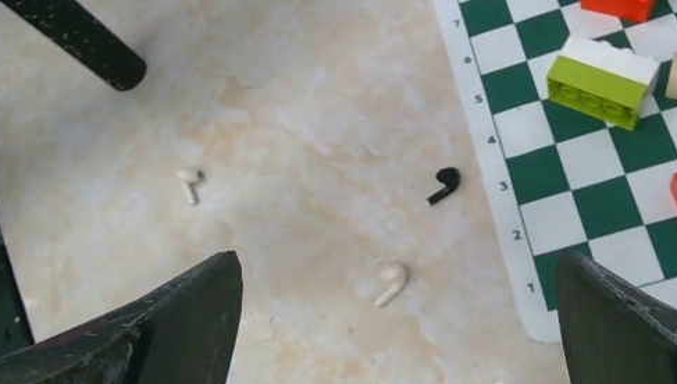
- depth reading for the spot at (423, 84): 18 inches
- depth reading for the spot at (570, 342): 5 inches
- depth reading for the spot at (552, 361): 14 inches
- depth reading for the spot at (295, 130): 20 inches
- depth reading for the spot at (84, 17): 21 inches
